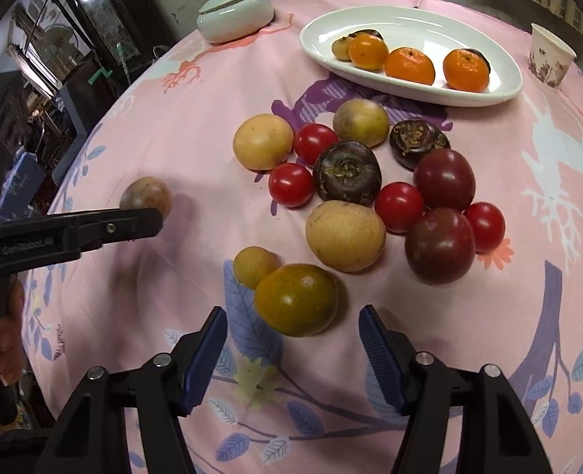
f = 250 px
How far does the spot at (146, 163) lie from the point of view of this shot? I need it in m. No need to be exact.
0.23 m
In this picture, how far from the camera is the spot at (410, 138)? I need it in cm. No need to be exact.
14 cm
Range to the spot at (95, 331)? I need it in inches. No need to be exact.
7 in
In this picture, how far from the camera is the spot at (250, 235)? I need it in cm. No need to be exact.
17 cm
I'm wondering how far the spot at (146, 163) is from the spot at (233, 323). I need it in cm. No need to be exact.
20 cm
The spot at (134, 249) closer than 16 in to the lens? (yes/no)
yes
